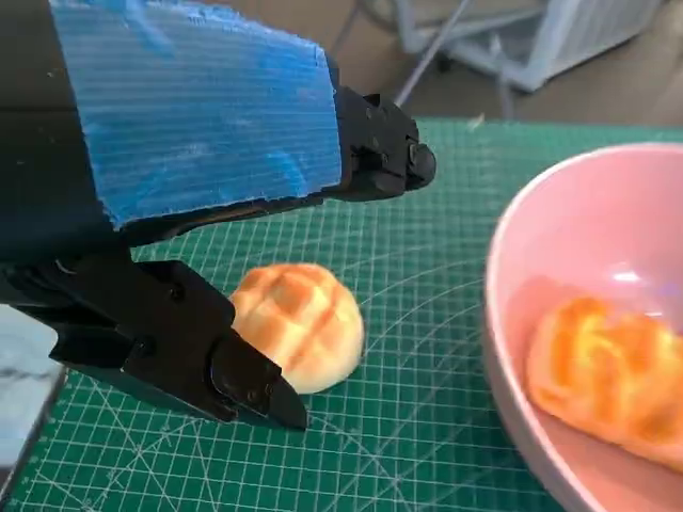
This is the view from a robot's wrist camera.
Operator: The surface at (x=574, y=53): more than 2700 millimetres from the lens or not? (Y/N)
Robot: N.
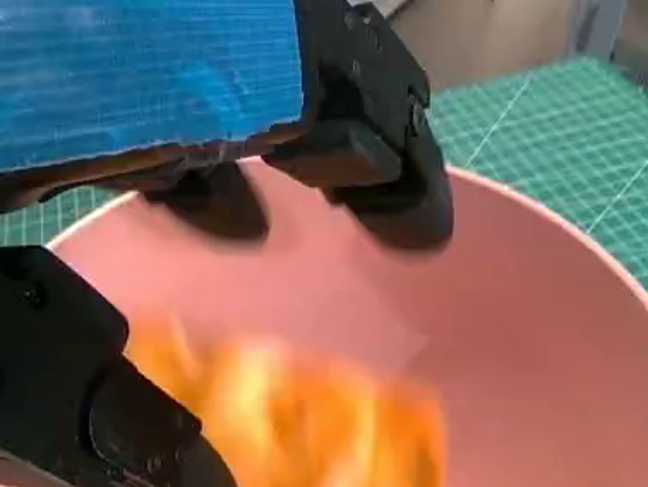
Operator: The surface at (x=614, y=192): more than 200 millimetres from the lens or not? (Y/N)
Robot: Y.
